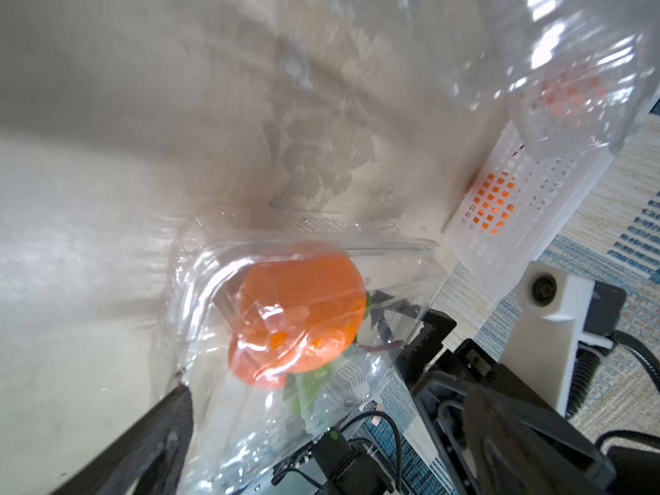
I'm trying to figure out if the surface at (436, 220) or the surface at (127, 311) is closer to the camera. Which?
(A) the surface at (436, 220) (B) the surface at (127, 311)
Answer: (B)
What distance is the surface at (97, 375) from the camera at?
(A) 151 mm (B) 245 mm
Answer: (A)
So how far away from us is the surface at (475, 151) in this picture?
(A) 324 mm (B) 597 mm (C) 176 mm (D) 95 mm
Answer: (A)
Less than 130 mm between the lens and the surface at (178, 407)?
(A) No (B) Yes
Answer: (B)
Say the depth of the surface at (611, 196).
(A) 458 mm (B) 227 mm
Answer: (A)
From the viewpoint of this shot, is the surface at (353, 53) under 240 mm away?
(A) No (B) Yes
Answer: (B)
